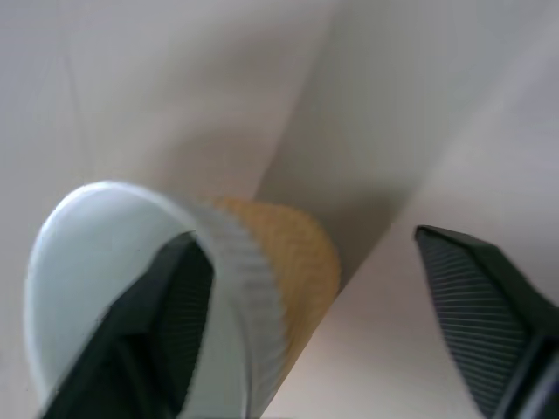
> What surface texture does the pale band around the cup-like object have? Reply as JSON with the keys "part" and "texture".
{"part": "pale band", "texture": "ridged"}
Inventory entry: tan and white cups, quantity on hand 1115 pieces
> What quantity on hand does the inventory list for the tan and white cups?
The inventory lists 1115 pieces on hand.
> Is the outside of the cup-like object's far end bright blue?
No, the outside of its far end is a tan or orange-brown colour.
> At what distance from the camera does pixel x=201, y=276 appear? Reply in plain English.
8.7cm, roughly.
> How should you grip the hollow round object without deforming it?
Pinch its wall gently
